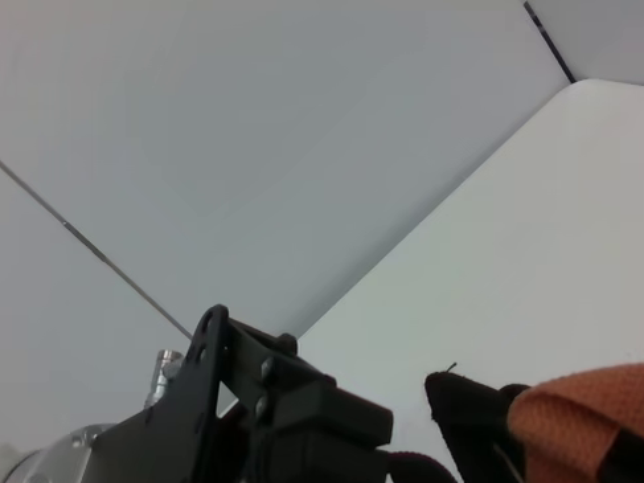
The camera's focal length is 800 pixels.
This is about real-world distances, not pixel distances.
**What is the direct line distance between the spot at 583,293 and the spot at 556,289?**
0.8 in

**I want to know how far the spot at 553,84 is from the camera.**
28.3 in

**Measure the straight-line distance from the spot at 188,140 to the spot at 553,84.**
12.9 in

**What's the extra depth of the spot at 188,140 beyond the spot at 556,289?**
3.5 in

**dist the spot at 390,357 to the spot at 450,311?**
2.2 in

**Tell me how far into the scene the spot at 175,81 sits, measured from the camera.**
23.8 in

